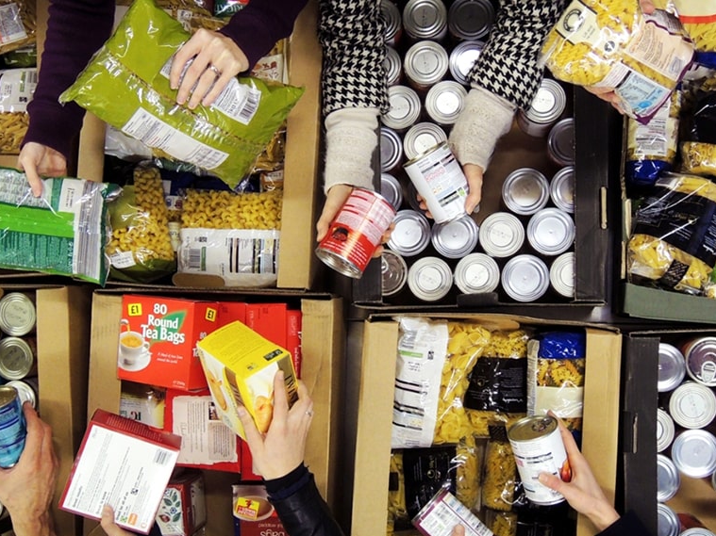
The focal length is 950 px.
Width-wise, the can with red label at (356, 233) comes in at 0.07 metres.
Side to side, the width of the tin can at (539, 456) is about 0.07 metres.
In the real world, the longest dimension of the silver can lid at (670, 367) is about 0.07 metres.
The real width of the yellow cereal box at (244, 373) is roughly 0.12 metres.
